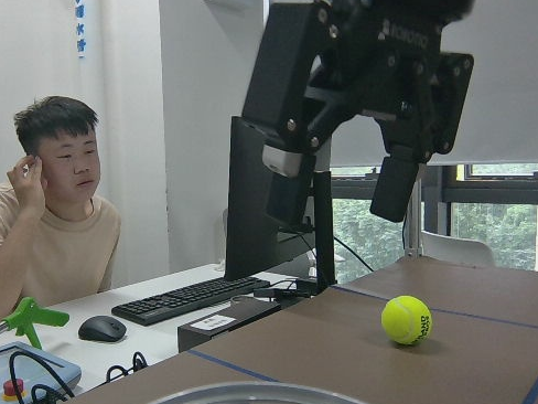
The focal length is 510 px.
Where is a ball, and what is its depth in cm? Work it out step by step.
Location: (406, 318)
Endpoints: (382, 320), (431, 320)
Span in pixels = 431 - 382 = 49 px
True span ≈ 6.6 cm
Depth = focal length * true span / span in pixels = 510 * 6.6 / 49 = 68.7 cm
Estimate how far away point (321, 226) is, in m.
1.133
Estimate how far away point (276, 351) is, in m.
0.714
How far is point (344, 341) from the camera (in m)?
0.744
